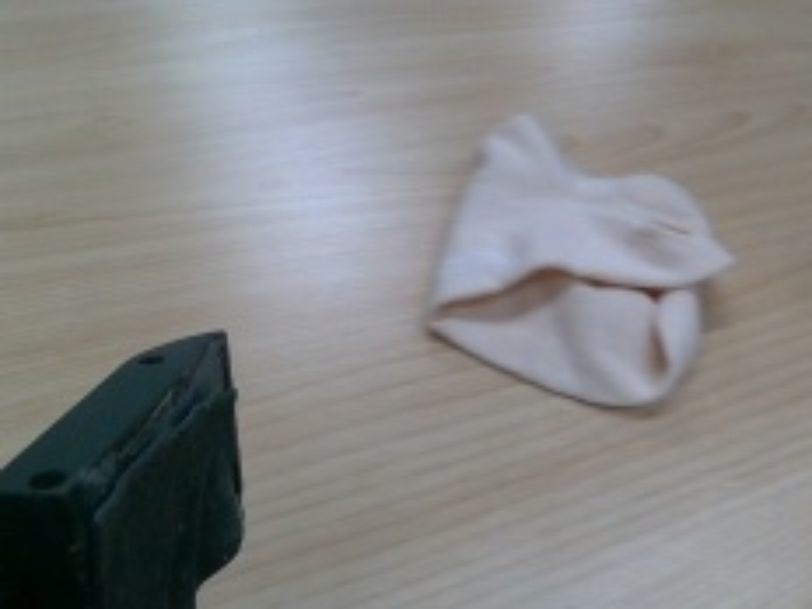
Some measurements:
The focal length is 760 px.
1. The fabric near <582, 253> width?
82 millimeters.
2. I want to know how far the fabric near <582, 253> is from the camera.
230 millimeters.
